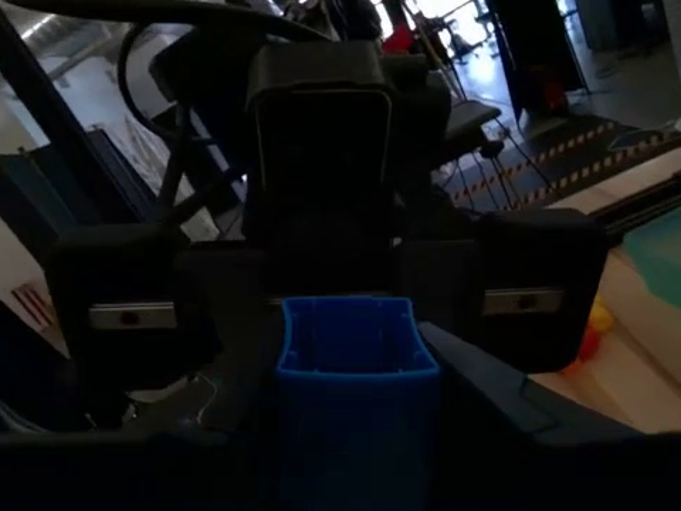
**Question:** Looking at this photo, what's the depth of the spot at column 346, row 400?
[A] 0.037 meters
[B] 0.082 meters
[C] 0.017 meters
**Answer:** [B]

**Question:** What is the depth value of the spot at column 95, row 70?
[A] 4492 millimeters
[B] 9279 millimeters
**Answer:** [A]

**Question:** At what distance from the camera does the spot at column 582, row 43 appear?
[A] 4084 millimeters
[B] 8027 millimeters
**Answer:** [A]

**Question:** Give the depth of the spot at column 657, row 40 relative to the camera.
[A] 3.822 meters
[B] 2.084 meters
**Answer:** [A]

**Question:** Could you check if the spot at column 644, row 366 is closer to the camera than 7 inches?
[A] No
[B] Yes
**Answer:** [A]

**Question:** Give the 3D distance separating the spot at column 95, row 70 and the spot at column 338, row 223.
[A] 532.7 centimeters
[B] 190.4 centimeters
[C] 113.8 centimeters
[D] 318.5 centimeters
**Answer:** [A]

